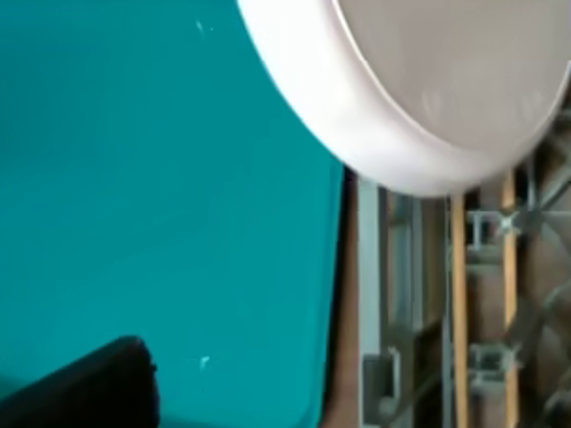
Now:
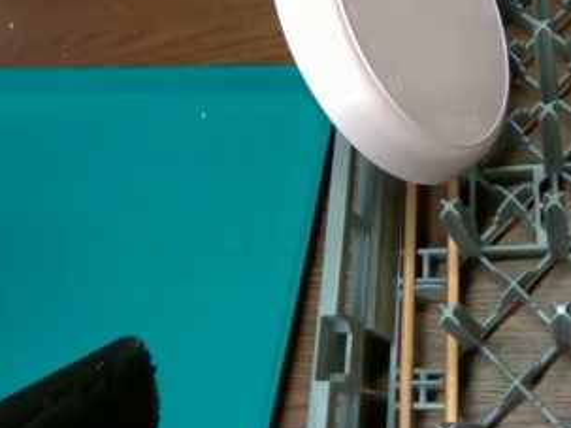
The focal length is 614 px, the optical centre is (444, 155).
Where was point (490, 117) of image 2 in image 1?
[556, 83]
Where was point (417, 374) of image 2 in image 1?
[473, 350]
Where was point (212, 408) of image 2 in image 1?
[263, 365]
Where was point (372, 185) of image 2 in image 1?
hidden
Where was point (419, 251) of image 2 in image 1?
[468, 212]
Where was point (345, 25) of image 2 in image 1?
[352, 52]
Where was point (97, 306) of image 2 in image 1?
[129, 253]
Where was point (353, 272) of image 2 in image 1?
[394, 274]
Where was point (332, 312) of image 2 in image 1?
[374, 352]
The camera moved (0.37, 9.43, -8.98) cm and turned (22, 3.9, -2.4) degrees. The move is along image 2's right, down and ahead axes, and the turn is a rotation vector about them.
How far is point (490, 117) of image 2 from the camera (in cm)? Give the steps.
In image 1: (556, 83)
Lens distortion: small
With the camera's turn undone = (556, 83) rotated by (-22, -3.9, 2.4) degrees = (513, 327)
Shift in y = 327 − 117 = 210 px
Pixels from centre = 327 − 155 = 172 px
Depth = (focal length × move down − pixels from centre × move ahead) ÷ shift = (614 × 9.43 − 172 × (-8.98)) ÷ 210 = (5790.02 − (-1544.56)) ÷ 210 = 7334.58 ÷ 210 = 34.9 cm
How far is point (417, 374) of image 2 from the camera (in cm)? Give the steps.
In image 1: (473, 350)
Lens distortion: small
With the camera's turn undone = (473, 350) rotated by (-22, -3.9, 2.4) degrees = (417, 664)
Shift in y = 664 − 374 = 290 px
Pixels from centre = 664 − 155 = 509 px
Depth = (focal length × move down − pixels from centre × move ahead) ÷ shift = (614 × 9.43 − 509 × (-8.98)) ÷ 290 = (5790.02 − (-4570.82)) ÷ 290 = 10360.84 ÷ 290 = 35.7 cm
